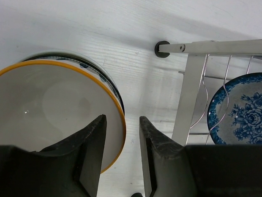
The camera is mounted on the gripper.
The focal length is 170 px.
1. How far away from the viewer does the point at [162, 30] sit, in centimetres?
23.2
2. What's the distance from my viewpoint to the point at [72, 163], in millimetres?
64
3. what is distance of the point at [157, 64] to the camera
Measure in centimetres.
24.2
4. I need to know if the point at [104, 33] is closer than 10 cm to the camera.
No.
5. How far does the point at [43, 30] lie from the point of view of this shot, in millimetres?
187
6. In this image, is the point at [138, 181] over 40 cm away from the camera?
No.
